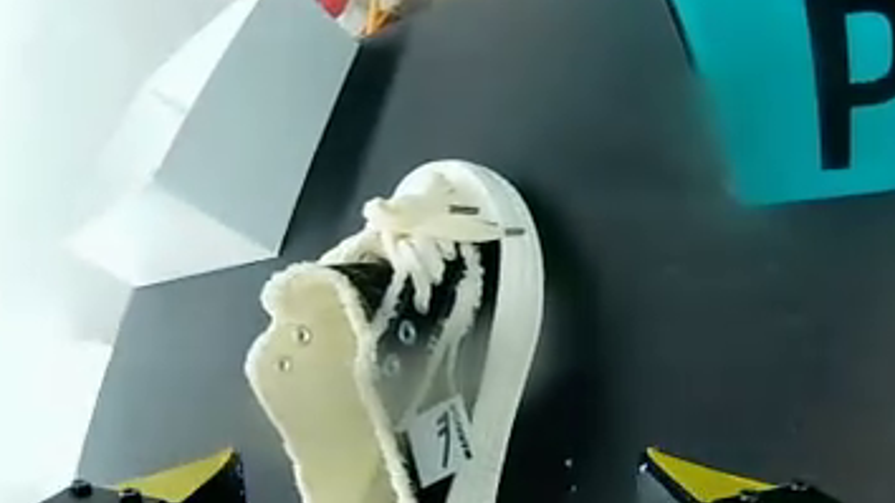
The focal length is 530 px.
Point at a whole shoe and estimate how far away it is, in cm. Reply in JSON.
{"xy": [405, 370], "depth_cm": 21.6}
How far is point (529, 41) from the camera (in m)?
0.405
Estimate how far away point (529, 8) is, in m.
0.429
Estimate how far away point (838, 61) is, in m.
0.143
